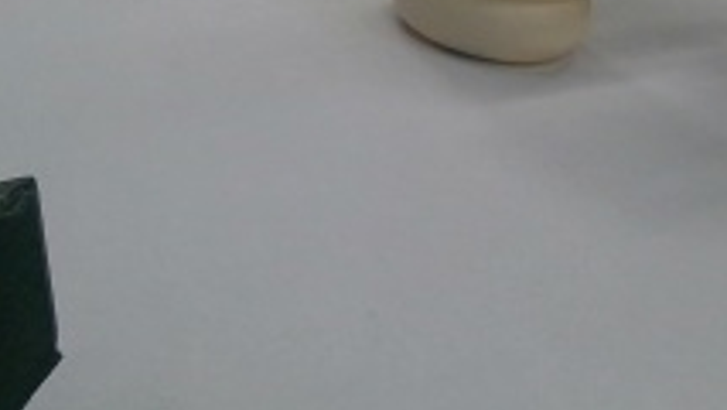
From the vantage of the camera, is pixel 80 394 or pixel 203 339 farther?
pixel 203 339

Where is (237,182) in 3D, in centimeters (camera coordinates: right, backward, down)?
(-4.3, -25.1, -0.8)

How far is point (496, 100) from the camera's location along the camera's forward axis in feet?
1.095

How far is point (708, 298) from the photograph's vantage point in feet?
0.783

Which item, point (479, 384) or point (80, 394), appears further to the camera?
point (479, 384)

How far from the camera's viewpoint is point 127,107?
27.9 cm

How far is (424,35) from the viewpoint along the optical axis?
1.201ft

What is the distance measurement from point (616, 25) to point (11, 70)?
33.3cm

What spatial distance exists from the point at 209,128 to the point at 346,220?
70mm

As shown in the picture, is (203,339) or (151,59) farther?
(151,59)

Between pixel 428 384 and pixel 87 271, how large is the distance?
9.8 cm

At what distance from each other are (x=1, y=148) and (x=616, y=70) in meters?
0.294

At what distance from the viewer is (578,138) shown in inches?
12.42

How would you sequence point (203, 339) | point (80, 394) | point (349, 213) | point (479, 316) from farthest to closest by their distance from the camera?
point (349, 213) > point (479, 316) > point (203, 339) > point (80, 394)

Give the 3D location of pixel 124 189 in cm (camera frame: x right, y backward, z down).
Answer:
(-7.8, -23.8, -0.5)

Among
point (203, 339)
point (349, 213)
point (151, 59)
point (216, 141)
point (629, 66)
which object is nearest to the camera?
point (203, 339)

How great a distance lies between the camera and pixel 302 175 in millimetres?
261

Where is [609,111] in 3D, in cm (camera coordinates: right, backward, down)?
(11.2, -34.4, -4.3)

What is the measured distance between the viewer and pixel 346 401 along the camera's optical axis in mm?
183

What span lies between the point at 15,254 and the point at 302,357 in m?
0.119

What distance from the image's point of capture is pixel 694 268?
0.252 meters

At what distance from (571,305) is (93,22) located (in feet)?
0.806

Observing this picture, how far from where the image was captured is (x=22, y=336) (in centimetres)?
8.2
